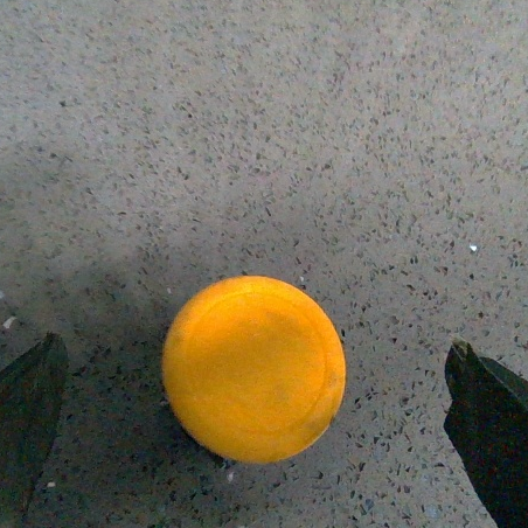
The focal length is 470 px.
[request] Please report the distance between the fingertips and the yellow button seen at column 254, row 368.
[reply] Looks like 1.2 cm.
